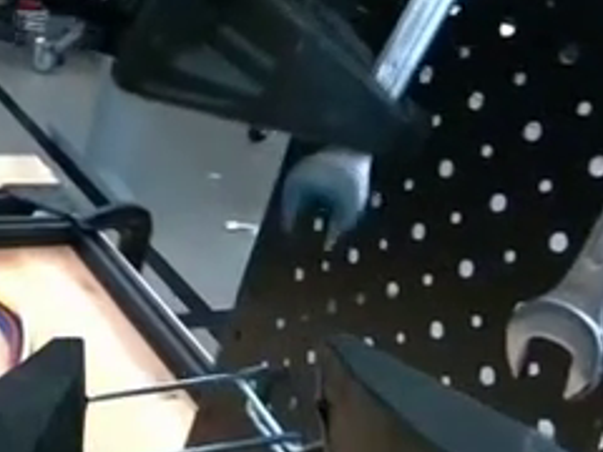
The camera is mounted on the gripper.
- estimated 3D distance, the point at 340,119 to the point at 596,259 (millimeters): 70
- estimated 3D distance, the point at 315,428 to the point at 184,209 (millimeters): 2364
- estimated 3D distance, the point at 189,350 to the point at 365,38 (millimeters): 332
- distance camera to the point at 365,38 (millimeters): 316
- sensor-to-point at 315,428 distance (millimeters): 348
